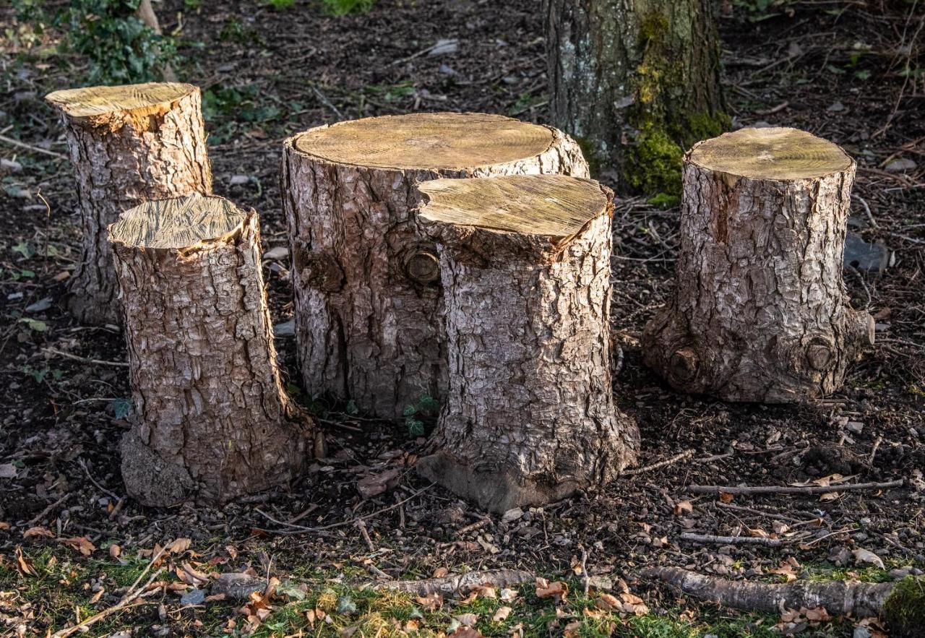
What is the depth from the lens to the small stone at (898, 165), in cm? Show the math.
Opposite edges: (884, 167), (915, 163)
Actual span parallel to the image plane ~ 18.0 cm
Span in pixels = sqrt((915 - 884)**2 + (167 - 163)**2) = 31 px
Focal length ~ 930 px
Distance from the camera = focal length * actual span / span in pixels = 930 * 18.0 / 31 = 540.0 cm
